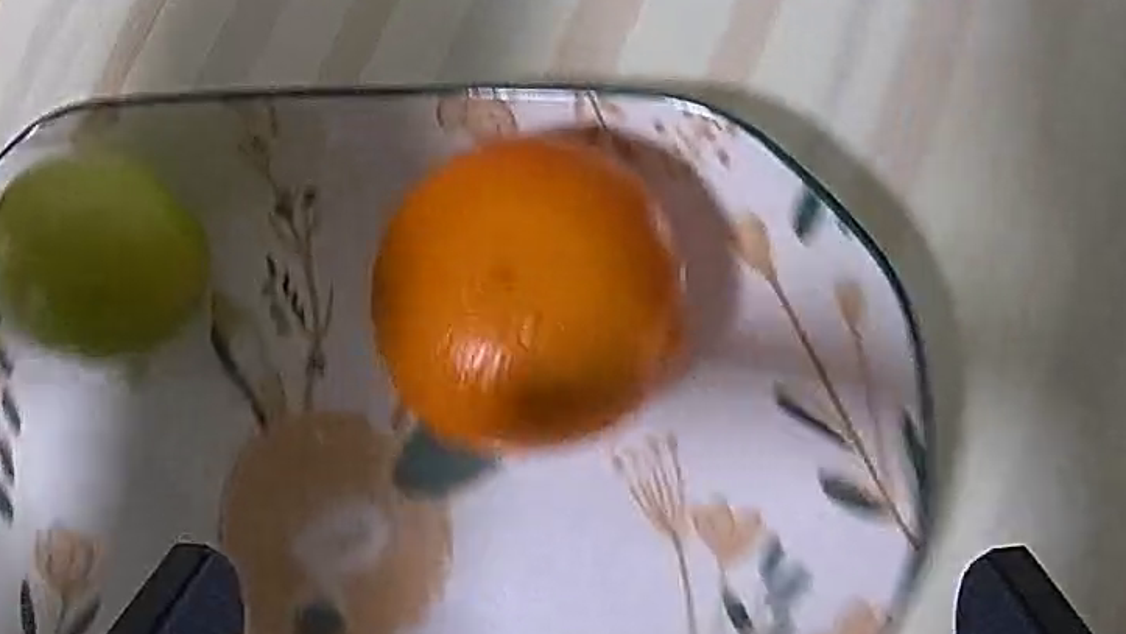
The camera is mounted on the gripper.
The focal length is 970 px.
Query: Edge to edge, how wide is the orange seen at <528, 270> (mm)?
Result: 58 millimeters
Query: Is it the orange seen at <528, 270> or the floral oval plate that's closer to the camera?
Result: The orange
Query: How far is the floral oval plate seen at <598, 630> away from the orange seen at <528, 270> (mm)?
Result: 85 millimeters
